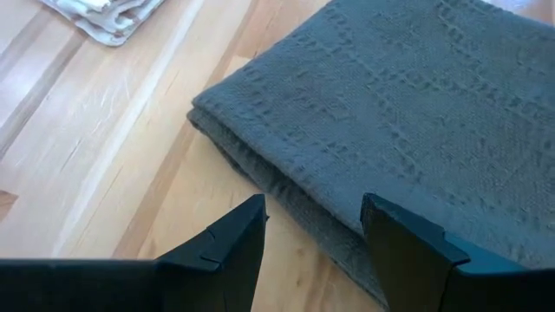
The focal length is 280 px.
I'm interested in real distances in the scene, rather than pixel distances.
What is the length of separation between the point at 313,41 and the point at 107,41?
157 mm

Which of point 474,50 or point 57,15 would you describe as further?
point 57,15

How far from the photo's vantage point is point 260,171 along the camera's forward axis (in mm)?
144

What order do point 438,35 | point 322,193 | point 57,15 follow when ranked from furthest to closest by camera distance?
point 57,15
point 438,35
point 322,193

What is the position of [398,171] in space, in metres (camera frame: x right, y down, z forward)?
(0.059, 0.006, 0.140)

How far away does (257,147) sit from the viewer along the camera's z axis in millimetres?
138

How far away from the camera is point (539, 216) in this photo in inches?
5.12

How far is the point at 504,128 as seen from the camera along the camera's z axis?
0.483 feet

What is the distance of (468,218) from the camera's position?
0.427ft

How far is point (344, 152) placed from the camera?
14.2 centimetres

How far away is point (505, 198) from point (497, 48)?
9.2 centimetres

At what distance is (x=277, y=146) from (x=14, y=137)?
0.183 m

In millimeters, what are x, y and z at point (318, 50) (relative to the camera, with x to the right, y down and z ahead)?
(23, -64, 167)

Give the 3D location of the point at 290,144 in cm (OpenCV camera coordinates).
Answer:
(0.5, -0.7, 14.1)

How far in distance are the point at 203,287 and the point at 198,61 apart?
18.7cm

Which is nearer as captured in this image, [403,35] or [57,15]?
[403,35]

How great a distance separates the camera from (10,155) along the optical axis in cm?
18.1

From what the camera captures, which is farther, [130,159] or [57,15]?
[57,15]

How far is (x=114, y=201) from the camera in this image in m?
0.166

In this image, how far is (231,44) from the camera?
210mm

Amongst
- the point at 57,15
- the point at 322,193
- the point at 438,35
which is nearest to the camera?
the point at 322,193

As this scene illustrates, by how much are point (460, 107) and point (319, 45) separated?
0.087 m

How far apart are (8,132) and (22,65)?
5.8cm
